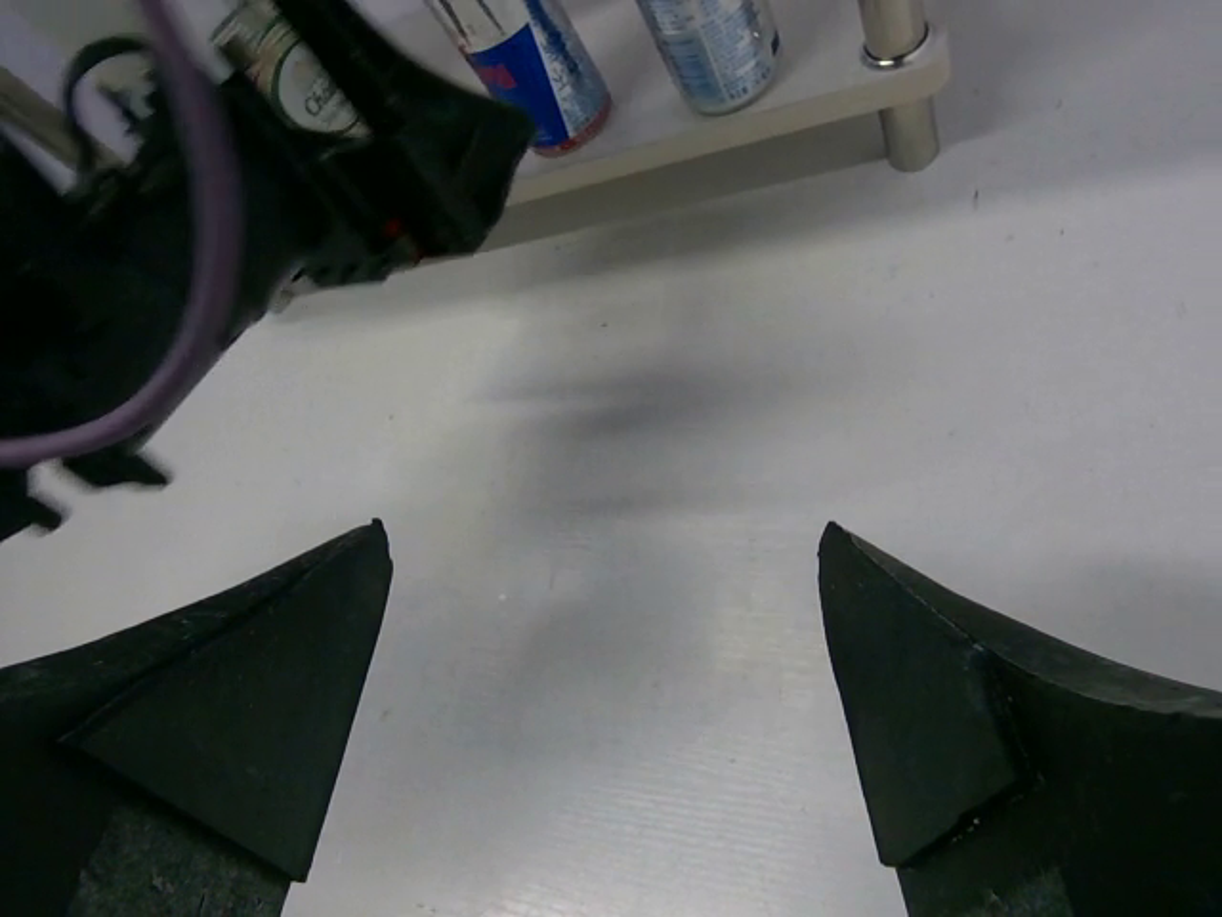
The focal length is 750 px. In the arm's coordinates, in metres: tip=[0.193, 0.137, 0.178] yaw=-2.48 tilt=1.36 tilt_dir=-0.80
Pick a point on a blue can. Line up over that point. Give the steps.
Blue can: at (524, 48)
Going straight down, the gripper lands at: (816, 686)
Offset right in the image ≈ -0.076 m
Offset up in the image ≈ 0.270 m
Image right, in the arm's axes = (cos(yaw), sin(yaw)) = (cos(-2.48), sin(-2.48)) = (-0.789, -0.614)
Image up, in the arm's axes = (-sin(yaw), cos(yaw)) = (0.614, -0.789)
Move = offset right * image right + offset up * image up = -0.076 * (-0.789, -0.614) + 0.270 * (0.614, -0.789) = (0.226, -0.166) m
Goal = tip + move = (0.193, 0.137) + (0.226, -0.166) = (0.419, -0.029) m
Distance to move = sqrt(0.226^2 + (-0.166)^2) = 0.280 m
Lined up before moving (within 0.02 m)? 0.280 >= 0.02, so no
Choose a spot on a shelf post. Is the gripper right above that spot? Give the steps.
Shelf post: at (905, 27)
Going straight down, the gripper lands at: (816, 686)
Offset right in the image ≈ 0.082 m
Offset up in the image ≈ 0.247 m
Image right, in the arm's axes = (cos(yaw), sin(yaw)) = (cos(-2.48), sin(-2.48)) = (-0.789, -0.614)
Image up, in the arm's axes = (-sin(yaw), cos(yaw)) = (0.614, -0.789)
Move = offset right * image right + offset up * image up = 0.082 * (-0.789, -0.614) + 0.247 * (0.614, -0.789) = (0.087, -0.245) m
Goal = tip + move = (0.193, 0.137) + (0.087, -0.245) = (0.280, -0.108) m
Distance to move = sqrt(0.087^2 + (-0.245)^2) = 0.260 m
Lined up (within 0.02 m)? 0.260 >= 0.02, so no
